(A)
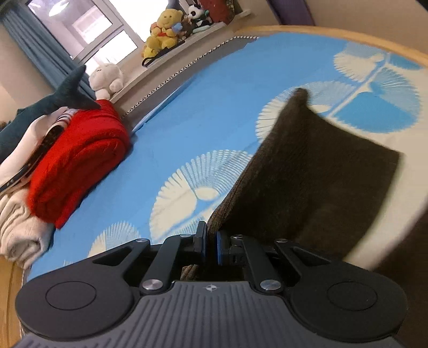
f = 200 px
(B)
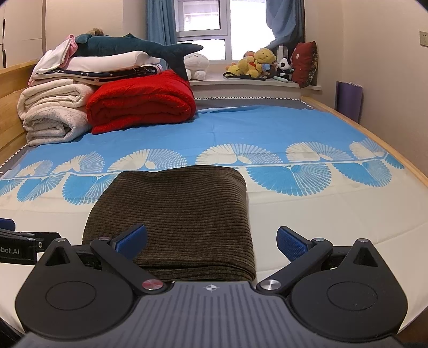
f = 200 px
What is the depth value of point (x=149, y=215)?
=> From the viewpoint of this photo, point (x=149, y=215) is 38.1 cm away.
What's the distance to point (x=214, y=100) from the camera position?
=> The depth of point (x=214, y=100) is 135.1 cm.
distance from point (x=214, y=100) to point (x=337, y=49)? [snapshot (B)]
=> Taking depth into account, point (x=214, y=100) and point (x=337, y=49) are 105.5 cm apart.
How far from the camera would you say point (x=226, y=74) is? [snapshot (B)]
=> The depth of point (x=226, y=74) is 156.7 cm.
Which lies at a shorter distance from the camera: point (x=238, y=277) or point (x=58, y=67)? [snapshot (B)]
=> Comparing how far point (x=238, y=277) and point (x=58, y=67) are from the camera, the nearer is point (x=238, y=277).
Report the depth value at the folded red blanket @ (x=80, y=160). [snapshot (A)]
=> The camera sees the folded red blanket @ (x=80, y=160) at a depth of 62.3 cm.
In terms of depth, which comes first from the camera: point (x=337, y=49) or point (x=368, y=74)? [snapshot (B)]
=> Between point (x=337, y=49) and point (x=368, y=74), the one more in the foreground is point (x=368, y=74).
